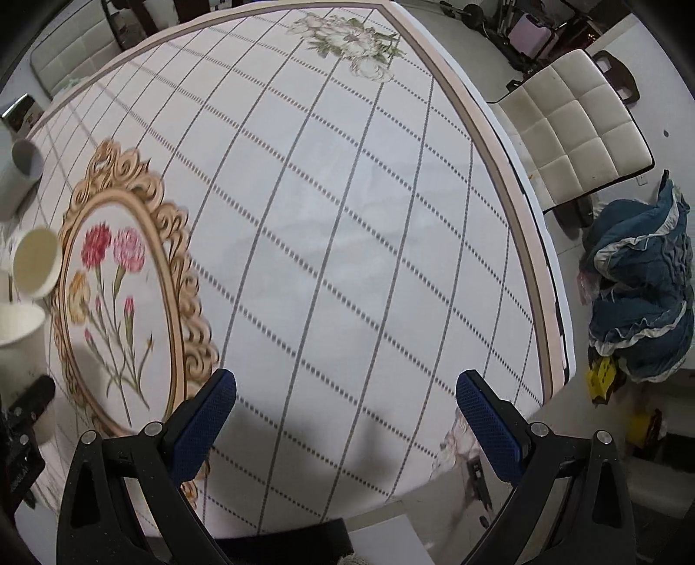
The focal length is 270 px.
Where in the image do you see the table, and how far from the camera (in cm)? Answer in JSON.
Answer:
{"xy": [348, 196], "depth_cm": 21.3}

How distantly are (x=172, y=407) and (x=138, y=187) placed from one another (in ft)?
0.664

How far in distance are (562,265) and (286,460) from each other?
5.253 feet

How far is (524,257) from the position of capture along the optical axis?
0.240m

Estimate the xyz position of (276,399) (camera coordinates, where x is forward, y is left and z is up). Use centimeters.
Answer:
(19.4, 5.3, -8.1)

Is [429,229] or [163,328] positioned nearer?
[163,328]

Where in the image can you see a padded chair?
[578, 126]

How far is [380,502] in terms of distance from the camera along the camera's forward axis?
20.0cm

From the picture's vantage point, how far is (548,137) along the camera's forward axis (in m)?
0.523

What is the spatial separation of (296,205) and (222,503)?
0.922 ft

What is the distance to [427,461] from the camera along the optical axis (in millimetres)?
209

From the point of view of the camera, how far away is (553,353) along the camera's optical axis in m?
0.241

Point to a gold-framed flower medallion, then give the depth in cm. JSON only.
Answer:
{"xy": [117, 278], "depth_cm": 17.5}

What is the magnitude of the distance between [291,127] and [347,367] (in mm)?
216

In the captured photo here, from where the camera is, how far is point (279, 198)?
0.668 feet

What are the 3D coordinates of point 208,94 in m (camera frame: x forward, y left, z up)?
(0.197, 0.145, 0.213)

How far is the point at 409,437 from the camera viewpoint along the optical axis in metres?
0.208

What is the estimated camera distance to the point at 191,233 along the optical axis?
190 millimetres

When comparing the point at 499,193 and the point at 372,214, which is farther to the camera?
the point at 499,193
